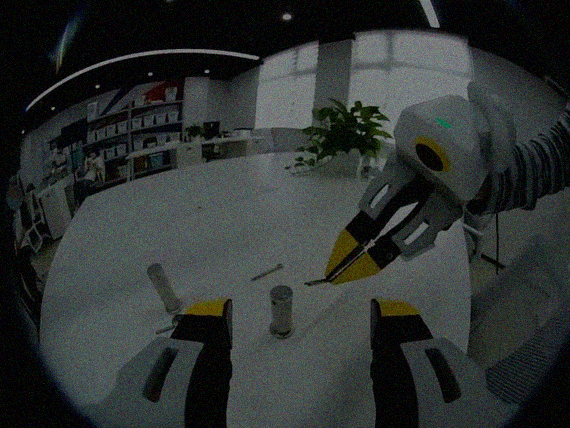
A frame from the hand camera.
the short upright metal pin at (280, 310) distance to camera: 152 millimetres
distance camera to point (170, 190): 551 millimetres
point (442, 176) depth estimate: 96 millimetres
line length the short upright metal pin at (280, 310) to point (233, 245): 192 millimetres
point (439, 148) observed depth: 79 millimetres
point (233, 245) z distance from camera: 315 millimetres
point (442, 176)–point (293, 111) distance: 3606 millimetres
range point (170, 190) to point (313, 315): 617 millimetres
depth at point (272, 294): 152 millimetres
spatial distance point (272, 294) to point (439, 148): 163 millimetres
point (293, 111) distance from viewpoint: 3120 millimetres
